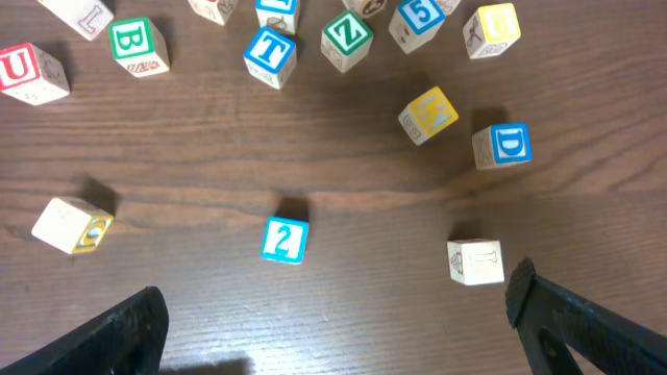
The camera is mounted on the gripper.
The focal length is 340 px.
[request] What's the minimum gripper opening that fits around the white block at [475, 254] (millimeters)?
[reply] 39 millimetres
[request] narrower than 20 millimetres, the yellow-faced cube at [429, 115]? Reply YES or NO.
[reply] NO
